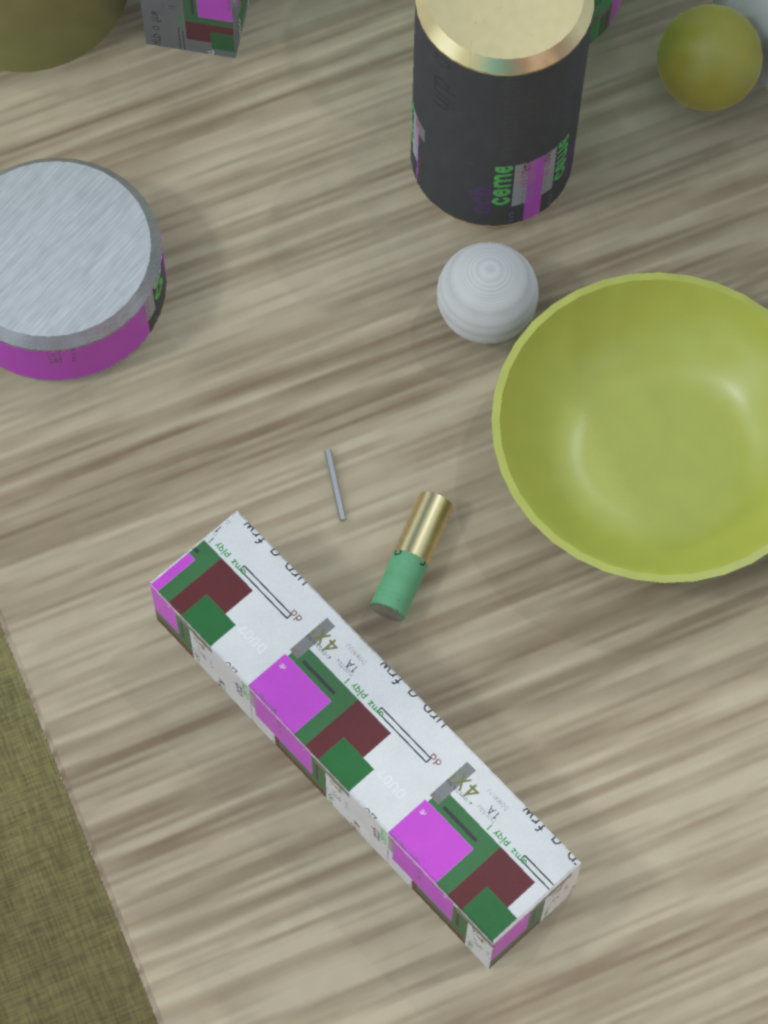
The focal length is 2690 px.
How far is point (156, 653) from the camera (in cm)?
101.6
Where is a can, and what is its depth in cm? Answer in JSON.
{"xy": [497, 104], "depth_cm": 99.8}
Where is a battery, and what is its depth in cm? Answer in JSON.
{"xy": [411, 556], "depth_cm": 101.7}
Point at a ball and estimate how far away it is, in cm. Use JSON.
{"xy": [487, 293], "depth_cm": 103.4}
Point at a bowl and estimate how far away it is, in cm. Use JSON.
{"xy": [642, 426], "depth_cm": 105.0}
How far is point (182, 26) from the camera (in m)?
1.103
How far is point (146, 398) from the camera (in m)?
1.058
